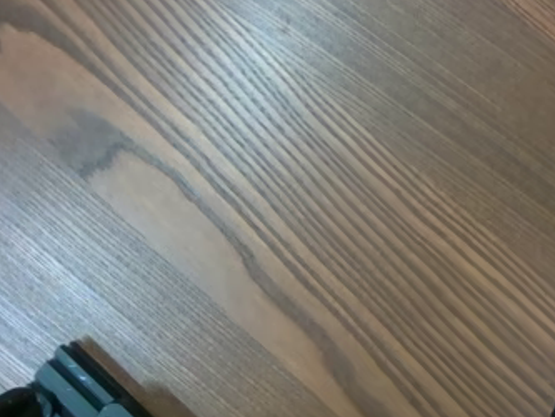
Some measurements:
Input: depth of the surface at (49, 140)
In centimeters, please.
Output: About 38 cm from the camera.
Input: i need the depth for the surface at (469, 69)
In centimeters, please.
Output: Close to 34 cm.
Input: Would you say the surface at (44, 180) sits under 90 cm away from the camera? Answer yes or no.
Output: yes
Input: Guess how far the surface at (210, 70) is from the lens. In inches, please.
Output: Its depth is about 15 in.
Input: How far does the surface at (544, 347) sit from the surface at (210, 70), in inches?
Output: It's about 11 in.
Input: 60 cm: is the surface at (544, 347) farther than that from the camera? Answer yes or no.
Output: no
